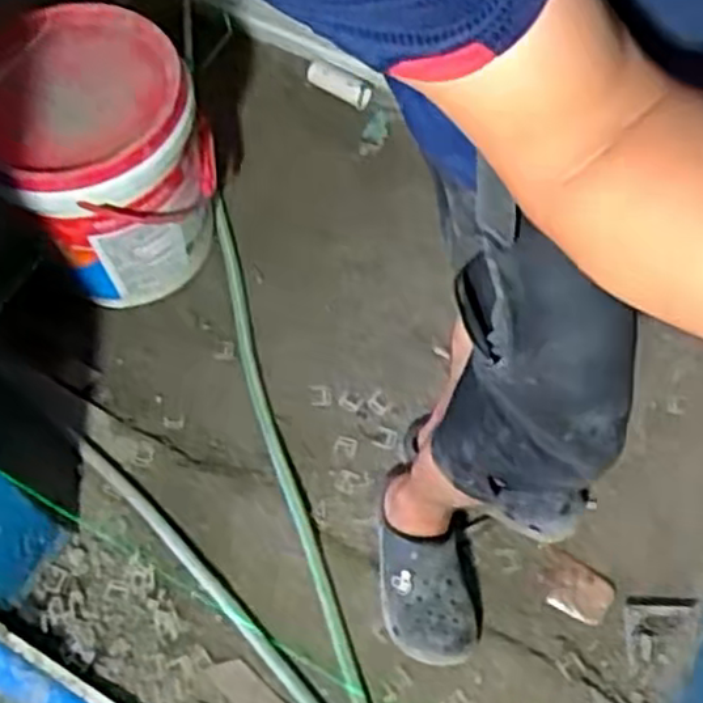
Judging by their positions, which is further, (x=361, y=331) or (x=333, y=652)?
(x=361, y=331)

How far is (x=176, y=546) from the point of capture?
51.81 inches

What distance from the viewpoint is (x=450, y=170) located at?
25.17 inches

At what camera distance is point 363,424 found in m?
1.394

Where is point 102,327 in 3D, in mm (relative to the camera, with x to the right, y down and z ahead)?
(-420, -40, 1570)

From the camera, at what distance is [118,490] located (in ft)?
4.432

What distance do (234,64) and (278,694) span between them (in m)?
1.119

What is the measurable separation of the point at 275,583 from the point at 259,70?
0.955 metres

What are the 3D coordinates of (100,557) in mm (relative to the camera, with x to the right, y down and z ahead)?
(-353, 289, 1305)

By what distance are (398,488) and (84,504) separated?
0.460 meters

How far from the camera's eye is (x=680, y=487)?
1287 millimetres

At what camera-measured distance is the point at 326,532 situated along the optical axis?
1301 millimetres

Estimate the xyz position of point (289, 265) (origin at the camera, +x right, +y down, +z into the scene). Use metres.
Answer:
(-0.102, -0.143, 1.543)

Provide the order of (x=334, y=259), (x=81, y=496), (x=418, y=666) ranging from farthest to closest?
1. (x=334, y=259)
2. (x=81, y=496)
3. (x=418, y=666)

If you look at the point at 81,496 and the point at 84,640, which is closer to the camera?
the point at 84,640

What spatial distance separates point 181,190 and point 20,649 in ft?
2.196

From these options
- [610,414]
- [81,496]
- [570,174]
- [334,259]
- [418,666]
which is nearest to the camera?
[570,174]

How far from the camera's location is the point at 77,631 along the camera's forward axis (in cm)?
122.1

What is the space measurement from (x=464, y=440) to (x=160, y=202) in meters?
0.606

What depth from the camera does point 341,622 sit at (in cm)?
123.5

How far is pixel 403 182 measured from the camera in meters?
1.588

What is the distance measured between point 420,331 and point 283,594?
0.464 m
